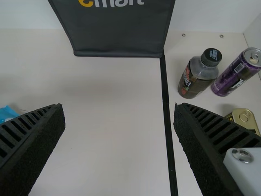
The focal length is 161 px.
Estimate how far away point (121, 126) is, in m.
0.444
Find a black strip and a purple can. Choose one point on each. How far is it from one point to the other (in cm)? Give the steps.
Black strip: at (167, 123), depth ≈ 45.0 cm
Purple can: at (236, 73), depth ≈ 39.4 cm
Gap in the image plane ≈ 20.6 cm
Depth gap = 45.0 - 39.4 = 5.6 cm
Straight-line distance = sqrt(gap in the image plane^2 + depth gap^2) = sqrt(20.6^2 + 5.6^2) = 21.3 cm
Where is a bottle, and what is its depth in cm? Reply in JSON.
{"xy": [197, 75], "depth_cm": 37.5}
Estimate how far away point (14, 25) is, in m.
0.584
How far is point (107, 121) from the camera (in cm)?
44.9
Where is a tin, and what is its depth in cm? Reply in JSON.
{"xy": [244, 118], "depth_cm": 41.1}
